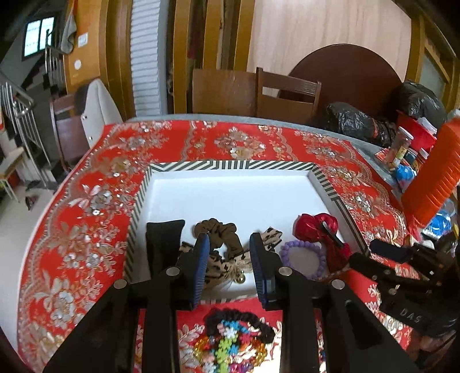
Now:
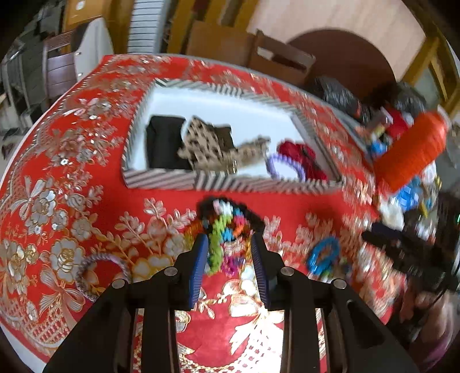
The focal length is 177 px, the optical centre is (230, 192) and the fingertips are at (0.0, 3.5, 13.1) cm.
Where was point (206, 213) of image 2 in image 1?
[212, 331]
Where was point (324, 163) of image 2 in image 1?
[348, 232]
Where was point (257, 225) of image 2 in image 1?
[265, 339]
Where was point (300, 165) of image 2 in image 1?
[320, 247]
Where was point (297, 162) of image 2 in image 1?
[316, 245]
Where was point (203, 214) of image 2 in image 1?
[210, 332]
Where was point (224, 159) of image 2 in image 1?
[229, 269]
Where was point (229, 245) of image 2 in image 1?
[238, 354]
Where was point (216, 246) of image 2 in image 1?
[223, 360]
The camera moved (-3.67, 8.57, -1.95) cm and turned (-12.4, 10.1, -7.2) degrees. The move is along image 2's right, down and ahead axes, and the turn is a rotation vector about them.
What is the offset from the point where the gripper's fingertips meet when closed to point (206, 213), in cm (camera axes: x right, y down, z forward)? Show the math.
Same point in image 1: (212, 331)
Lens distortion: too large to triangulate
Depth by eye ≈ 18.4 cm
Right of the camera = (x - centre x) * depth / focal length = (206 - 230) * 18.4 / 177 = -2.5 cm
Down from the camera = (y - centre y) * depth / focal length = (213 - 192) * 18.4 / 177 = 2.2 cm
From the fingertips = (right, down, depth) - fingertips = (-2.5, 2.2, 18.4) - (0.0, 3.5, 13.1) = (-2.5, -1.3, 5.3) cm
Between the fingers? no
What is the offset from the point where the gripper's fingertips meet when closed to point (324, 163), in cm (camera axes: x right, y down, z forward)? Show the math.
Same point in image 1: (348, 232)
Lens distortion: too large to triangulate
Depth by eye ≈ 30.6 cm
Right of the camera ≈ 18.3 cm
Down from the camera ≈ -5.7 cm
From the fingertips = (right, down, depth) - fingertips = (18.3, -5.7, 30.6) - (0.0, 3.5, 13.1) = (18.3, -9.2, 17.5) cm
Between the fingers? no
